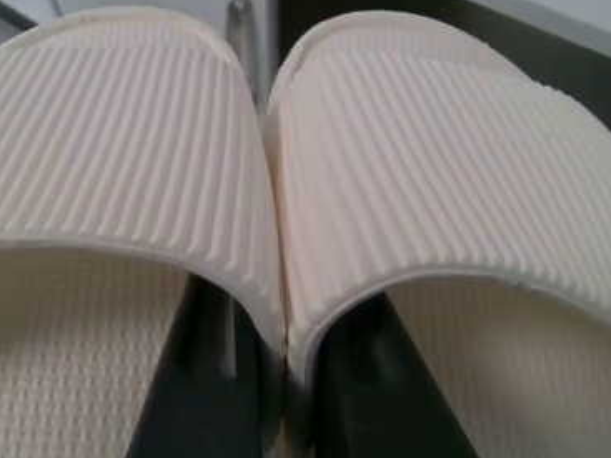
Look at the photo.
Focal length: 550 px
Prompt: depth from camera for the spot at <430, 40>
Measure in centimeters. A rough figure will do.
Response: 17 cm

